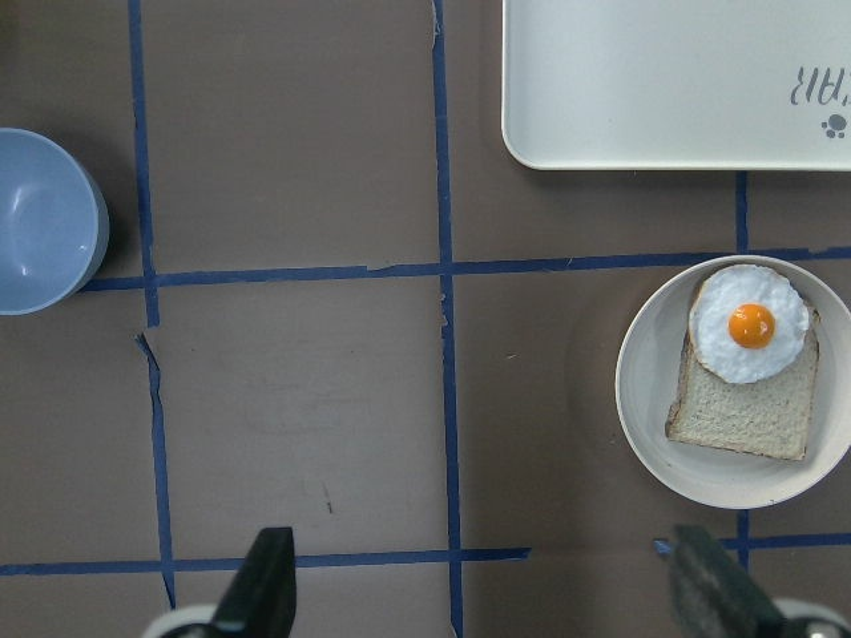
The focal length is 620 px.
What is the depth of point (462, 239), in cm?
49.6
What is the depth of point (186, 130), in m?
0.49
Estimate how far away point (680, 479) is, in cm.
49.4
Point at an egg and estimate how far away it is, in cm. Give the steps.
Location: (749, 318)
Endpoints: (715, 374), (780, 273)
Size in the image = √((780 - 715)² + (374 - 273)²) = 120 px
Real size ≈ 9.2 cm
Depth = focal length × real size / size in the image = 620 × 9.2 / 120 = 47.5 cm
